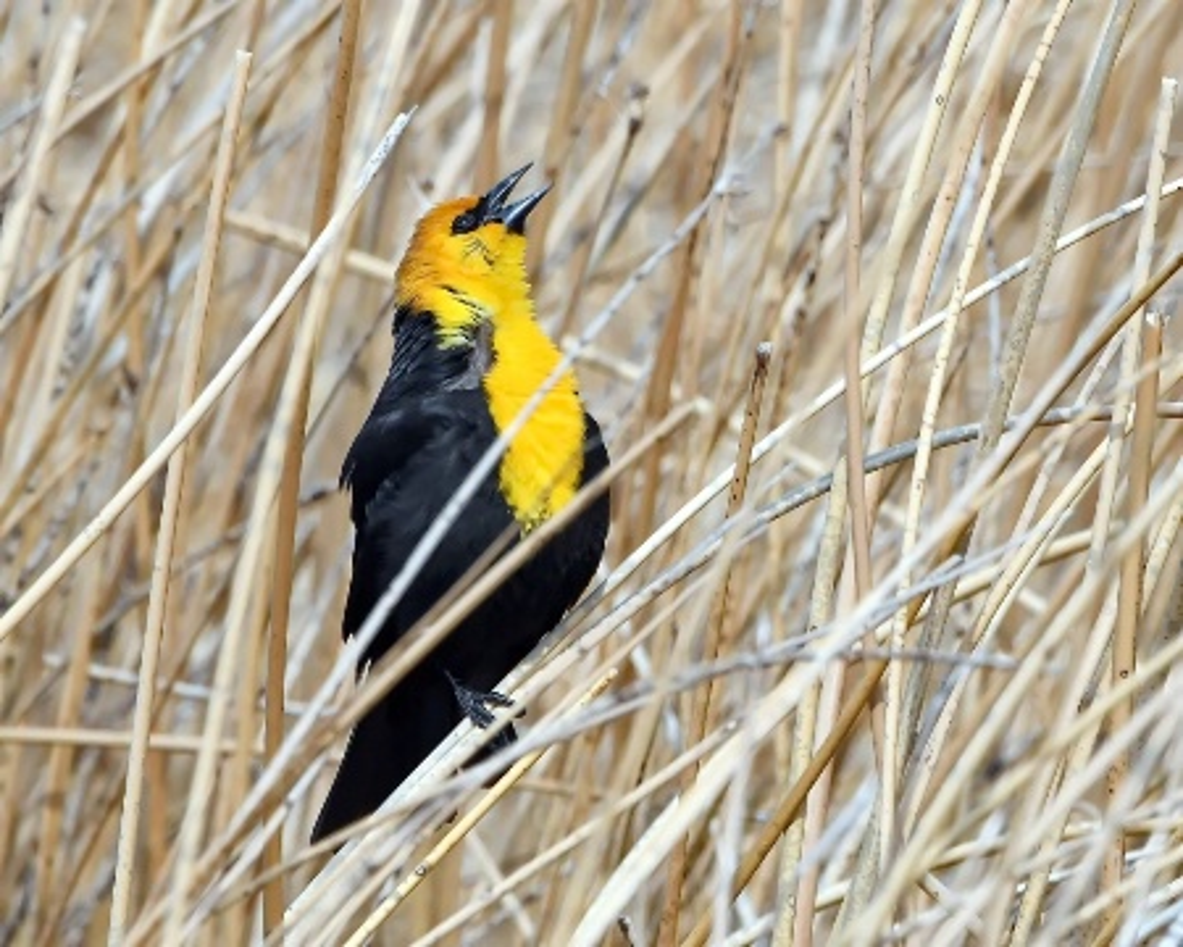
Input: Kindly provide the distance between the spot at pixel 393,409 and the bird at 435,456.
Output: Around 1.0 inches.
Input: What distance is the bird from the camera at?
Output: Around 37.6 inches.
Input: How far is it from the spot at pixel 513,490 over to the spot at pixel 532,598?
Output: Around 1.6 inches.
